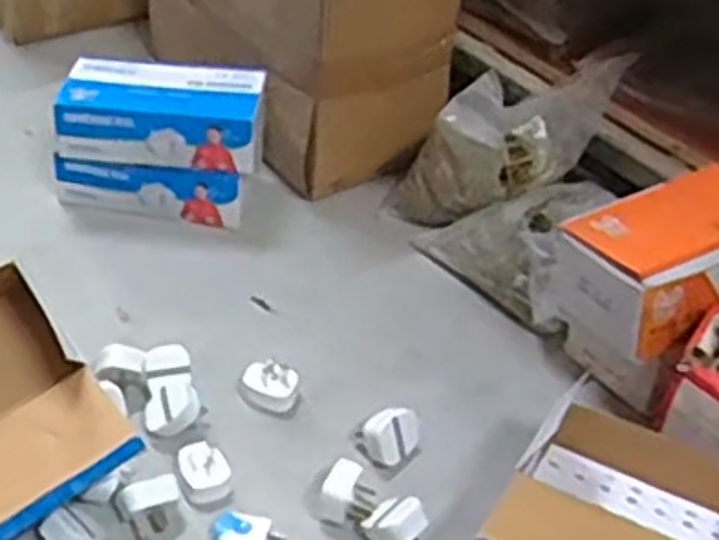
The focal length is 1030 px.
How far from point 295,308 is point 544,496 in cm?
37.4

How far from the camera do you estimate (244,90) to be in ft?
3.600

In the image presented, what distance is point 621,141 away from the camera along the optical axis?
1147 millimetres

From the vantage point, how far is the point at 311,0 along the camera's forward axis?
1.046m

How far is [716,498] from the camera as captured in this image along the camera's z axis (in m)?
0.868

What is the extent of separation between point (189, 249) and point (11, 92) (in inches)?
16.24

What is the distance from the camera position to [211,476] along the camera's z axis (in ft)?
2.848

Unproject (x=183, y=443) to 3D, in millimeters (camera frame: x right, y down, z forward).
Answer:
(-155, 154, 906)

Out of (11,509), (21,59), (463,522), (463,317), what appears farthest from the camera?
(21,59)

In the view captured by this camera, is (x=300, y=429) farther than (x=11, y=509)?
Yes

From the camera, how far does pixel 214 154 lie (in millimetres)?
1088

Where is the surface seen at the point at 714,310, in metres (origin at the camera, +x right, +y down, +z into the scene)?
(0.290, 0.032, 0.915)

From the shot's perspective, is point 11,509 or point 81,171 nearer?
point 11,509

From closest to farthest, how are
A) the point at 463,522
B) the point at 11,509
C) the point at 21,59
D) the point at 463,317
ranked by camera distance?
the point at 11,509
the point at 463,522
the point at 463,317
the point at 21,59

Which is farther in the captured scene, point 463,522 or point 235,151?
point 235,151

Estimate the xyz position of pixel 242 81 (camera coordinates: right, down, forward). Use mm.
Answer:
(-128, -206, 1113)

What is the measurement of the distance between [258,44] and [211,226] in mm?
211

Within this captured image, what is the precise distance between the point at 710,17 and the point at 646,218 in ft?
1.104

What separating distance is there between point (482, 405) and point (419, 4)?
0.424 meters

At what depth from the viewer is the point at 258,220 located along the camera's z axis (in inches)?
46.15

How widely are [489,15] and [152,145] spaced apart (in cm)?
44.8

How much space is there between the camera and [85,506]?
836 millimetres

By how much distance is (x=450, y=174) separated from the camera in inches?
44.28
